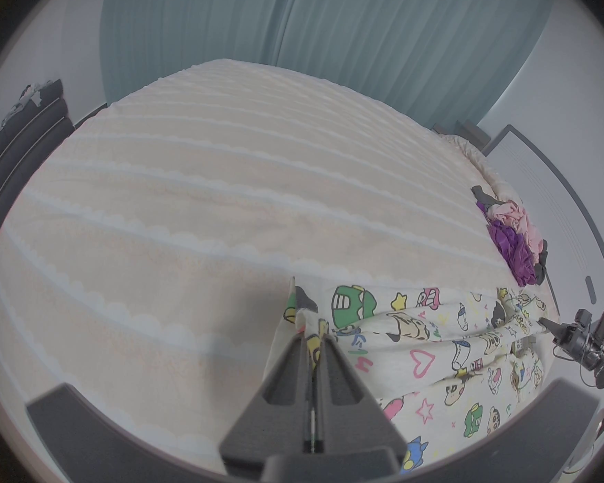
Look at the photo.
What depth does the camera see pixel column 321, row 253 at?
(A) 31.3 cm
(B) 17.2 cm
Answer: (B) 17.2 cm
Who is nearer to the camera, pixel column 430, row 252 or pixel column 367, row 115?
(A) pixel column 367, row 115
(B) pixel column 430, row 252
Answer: (B) pixel column 430, row 252
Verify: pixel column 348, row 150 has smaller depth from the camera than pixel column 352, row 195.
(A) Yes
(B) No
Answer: (B) No
